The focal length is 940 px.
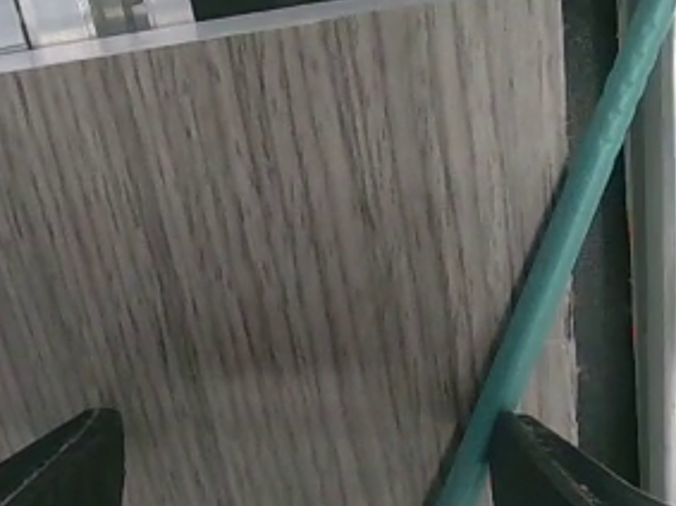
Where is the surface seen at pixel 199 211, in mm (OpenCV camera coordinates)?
(-20, -6, 137)

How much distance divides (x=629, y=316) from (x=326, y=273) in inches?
2.16

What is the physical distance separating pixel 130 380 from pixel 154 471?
0.02m

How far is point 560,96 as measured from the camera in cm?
13.4

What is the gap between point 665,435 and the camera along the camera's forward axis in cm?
15.8

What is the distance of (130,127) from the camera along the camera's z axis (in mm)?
132

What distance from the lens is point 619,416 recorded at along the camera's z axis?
6.71 inches

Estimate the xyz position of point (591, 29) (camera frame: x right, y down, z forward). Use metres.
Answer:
(0.039, -0.034, 0.149)

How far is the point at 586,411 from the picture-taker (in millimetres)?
169

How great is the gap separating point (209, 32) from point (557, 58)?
0.159 feet

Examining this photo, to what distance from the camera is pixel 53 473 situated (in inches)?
4.50

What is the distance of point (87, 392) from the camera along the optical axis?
5.75 inches

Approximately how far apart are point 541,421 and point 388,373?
27 millimetres

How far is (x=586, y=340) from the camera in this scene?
16.3cm

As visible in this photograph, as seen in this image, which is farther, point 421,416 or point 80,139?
point 421,416

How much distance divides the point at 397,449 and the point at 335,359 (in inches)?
0.80

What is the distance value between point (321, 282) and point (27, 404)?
5.1cm

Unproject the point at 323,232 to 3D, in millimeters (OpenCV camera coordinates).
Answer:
(-2, -3, 139)

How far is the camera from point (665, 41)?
0.444ft
